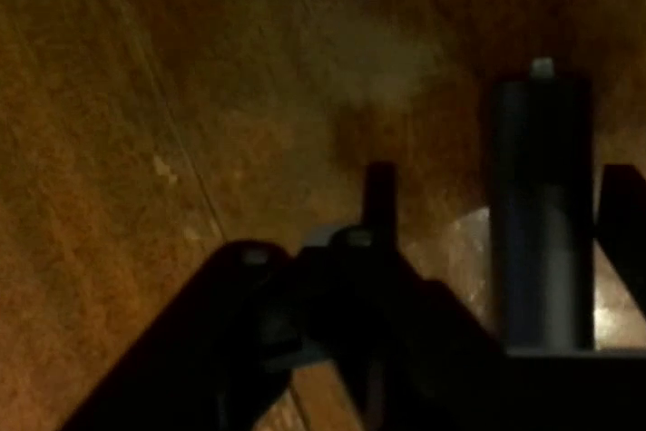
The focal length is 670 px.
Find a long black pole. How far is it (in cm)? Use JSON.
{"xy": [542, 210], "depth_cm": 16.2}
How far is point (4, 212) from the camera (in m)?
0.202
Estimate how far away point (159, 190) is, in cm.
19.7
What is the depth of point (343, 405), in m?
0.208
